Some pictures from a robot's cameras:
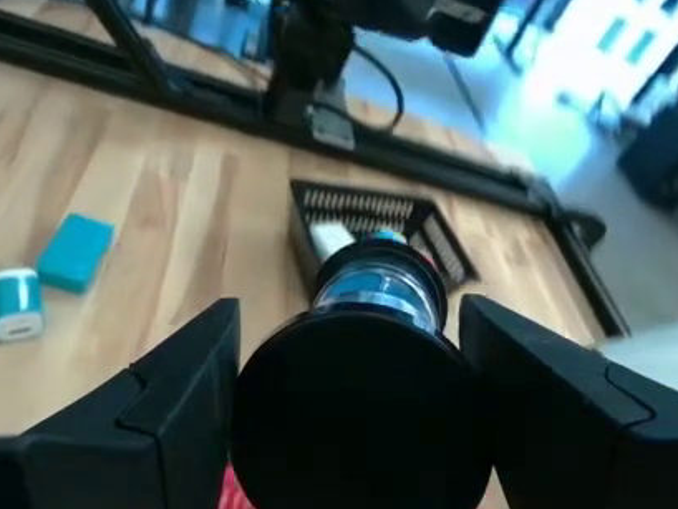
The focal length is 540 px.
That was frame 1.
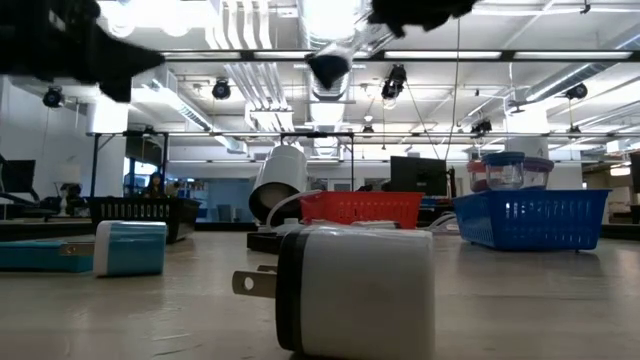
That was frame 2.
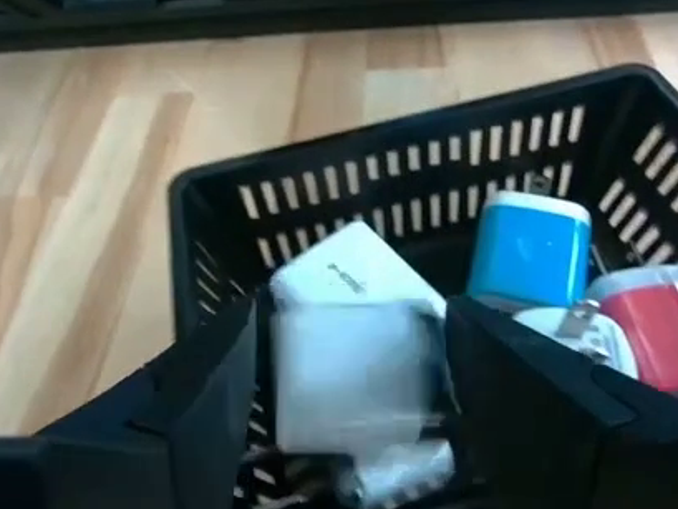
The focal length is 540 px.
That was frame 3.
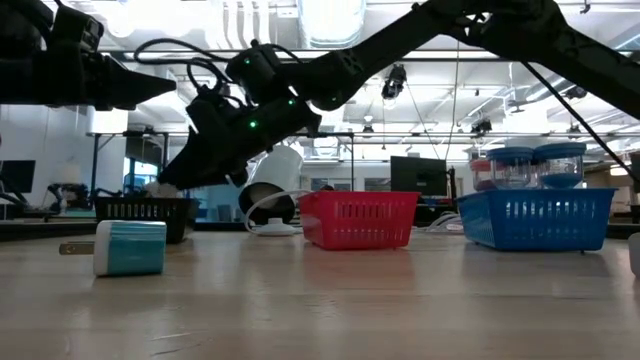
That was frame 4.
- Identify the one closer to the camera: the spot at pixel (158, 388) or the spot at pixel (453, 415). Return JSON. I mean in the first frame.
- {"value": "spot at pixel (158, 388)"}
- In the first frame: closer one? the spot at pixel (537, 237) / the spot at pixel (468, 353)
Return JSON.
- {"value": "spot at pixel (468, 353)"}
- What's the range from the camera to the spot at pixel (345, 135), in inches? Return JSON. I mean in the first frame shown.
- {"value_in": 24.6}
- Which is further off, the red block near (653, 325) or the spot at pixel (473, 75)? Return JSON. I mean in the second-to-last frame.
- {"value": "spot at pixel (473, 75)"}
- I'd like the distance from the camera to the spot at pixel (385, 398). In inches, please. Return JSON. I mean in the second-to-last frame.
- {"value_in": 4.9}
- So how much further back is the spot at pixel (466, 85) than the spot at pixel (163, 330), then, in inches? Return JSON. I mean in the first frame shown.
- {"value_in": 115.3}
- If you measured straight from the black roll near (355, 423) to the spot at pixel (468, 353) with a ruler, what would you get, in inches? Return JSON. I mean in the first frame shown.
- {"value_in": 1.0}
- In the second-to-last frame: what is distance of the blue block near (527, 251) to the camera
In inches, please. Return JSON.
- {"value_in": 6.1}
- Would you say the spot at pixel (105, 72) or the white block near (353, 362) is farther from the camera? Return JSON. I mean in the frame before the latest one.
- {"value": "spot at pixel (105, 72)"}
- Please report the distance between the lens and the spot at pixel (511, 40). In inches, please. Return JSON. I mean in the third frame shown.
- {"value_in": 10.4}
